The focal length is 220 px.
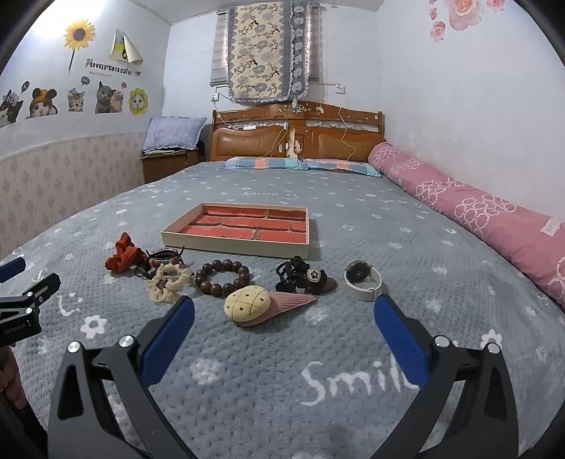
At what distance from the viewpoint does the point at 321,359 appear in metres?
0.213

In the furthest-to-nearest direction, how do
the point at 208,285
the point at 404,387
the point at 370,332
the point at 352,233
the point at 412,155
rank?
the point at 412,155, the point at 352,233, the point at 208,285, the point at 370,332, the point at 404,387

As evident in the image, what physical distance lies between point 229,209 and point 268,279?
352mm

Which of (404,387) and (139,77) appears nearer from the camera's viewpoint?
(404,387)

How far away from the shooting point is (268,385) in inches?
7.16

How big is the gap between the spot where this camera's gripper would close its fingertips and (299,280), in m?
0.195

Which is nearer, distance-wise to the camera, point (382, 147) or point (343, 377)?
point (343, 377)

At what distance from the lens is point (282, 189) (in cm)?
101.3

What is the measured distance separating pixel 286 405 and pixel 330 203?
722 mm

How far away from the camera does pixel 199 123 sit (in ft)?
6.378

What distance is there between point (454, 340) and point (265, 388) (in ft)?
0.834

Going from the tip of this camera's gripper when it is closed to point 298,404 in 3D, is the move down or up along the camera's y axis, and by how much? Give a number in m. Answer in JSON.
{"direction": "down", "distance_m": 0.130}

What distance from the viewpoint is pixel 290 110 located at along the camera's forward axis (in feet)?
6.446

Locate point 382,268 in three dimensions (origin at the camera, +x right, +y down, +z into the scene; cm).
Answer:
(19.5, 7.2, 39.3)

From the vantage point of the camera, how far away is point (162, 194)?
89.4 centimetres

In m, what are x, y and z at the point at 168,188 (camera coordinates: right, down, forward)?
(-0.598, -0.227, 1.008)

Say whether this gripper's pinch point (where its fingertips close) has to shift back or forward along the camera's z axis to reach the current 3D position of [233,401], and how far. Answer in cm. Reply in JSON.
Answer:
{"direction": "forward", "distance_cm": 2.9}

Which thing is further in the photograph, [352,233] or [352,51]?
[352,51]

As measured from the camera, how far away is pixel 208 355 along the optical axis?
0.207 meters

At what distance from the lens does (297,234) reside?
535 millimetres

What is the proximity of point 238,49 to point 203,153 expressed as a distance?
123.9cm

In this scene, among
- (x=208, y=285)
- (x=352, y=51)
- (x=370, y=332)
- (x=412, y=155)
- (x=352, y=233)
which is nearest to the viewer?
(x=370, y=332)

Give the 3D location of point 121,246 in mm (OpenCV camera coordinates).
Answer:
(-340, 32, 362)

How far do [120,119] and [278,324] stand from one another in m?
2.281

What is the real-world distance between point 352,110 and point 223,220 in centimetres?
198.7

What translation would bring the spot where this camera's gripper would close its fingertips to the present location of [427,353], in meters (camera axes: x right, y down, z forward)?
(0.053, 0.009, -0.071)

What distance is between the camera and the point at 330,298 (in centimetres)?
31.9
